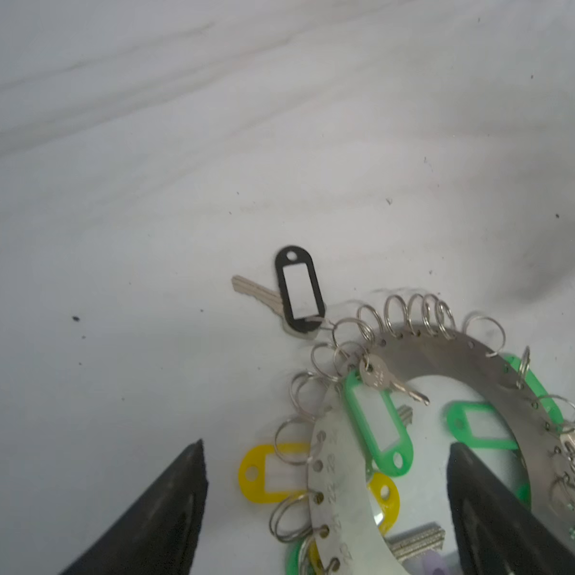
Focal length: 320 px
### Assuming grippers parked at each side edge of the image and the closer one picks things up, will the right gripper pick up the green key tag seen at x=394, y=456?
yes

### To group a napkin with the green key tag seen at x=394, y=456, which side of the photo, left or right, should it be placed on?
right

